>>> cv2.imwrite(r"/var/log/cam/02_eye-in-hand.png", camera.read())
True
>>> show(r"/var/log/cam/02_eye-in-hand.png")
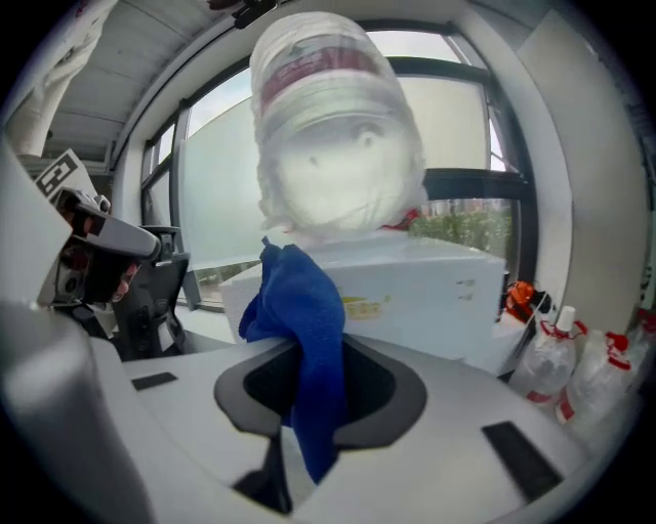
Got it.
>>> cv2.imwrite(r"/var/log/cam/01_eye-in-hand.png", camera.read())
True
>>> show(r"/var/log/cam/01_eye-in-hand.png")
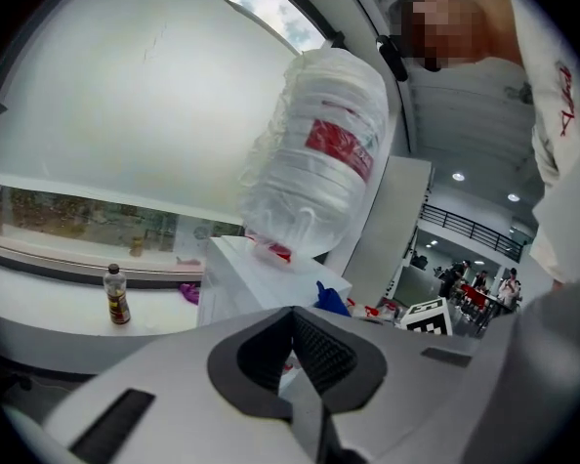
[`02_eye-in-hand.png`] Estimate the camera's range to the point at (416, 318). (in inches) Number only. 4.5
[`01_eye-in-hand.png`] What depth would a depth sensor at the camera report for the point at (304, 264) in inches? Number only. 11.8
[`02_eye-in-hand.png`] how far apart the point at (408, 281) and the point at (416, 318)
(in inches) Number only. 1.4
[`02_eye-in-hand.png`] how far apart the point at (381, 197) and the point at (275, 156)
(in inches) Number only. 5.4
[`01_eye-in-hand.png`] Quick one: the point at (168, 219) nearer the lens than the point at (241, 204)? nope
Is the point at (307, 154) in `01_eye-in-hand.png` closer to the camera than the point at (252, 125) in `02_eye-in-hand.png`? yep
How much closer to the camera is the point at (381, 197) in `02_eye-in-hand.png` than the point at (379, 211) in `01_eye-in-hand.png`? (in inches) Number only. 41.2
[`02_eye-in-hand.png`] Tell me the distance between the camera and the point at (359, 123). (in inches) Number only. 5.2
